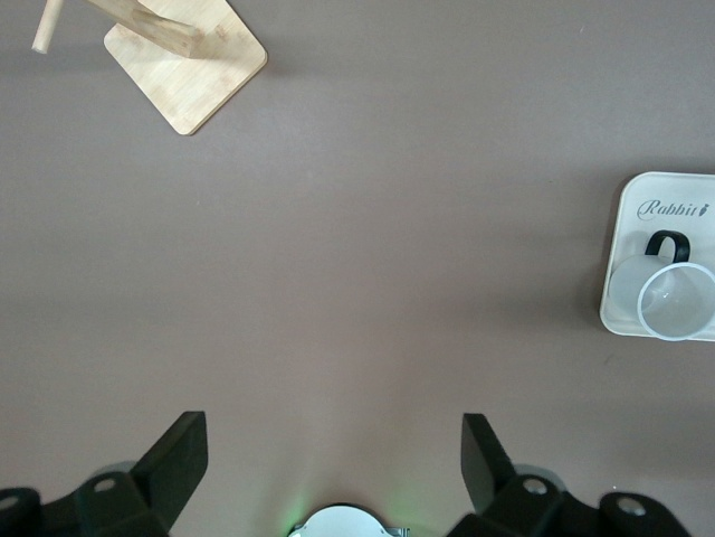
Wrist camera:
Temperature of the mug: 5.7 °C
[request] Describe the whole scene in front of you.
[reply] A plain grey surface is seen from above, with your two black gripper fingers open at the bottom and a white rounded object between them. A clear or whitish mug with a black handle sits on a white tray at the right edge. At the top left is part of a light wooden stand with a square base and a peg.
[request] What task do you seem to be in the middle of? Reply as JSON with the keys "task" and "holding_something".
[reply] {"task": "unclear, possibly moving a mug between a tray and a wooden stand", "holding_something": false}
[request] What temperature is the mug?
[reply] 5.7 °C
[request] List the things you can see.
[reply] I can see a mug, a white tray, part of a wooden stand, a grey surface, a white rounded object and my black gripper fingers.
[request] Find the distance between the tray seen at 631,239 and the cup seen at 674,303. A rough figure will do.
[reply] My estimate is 10 cm.
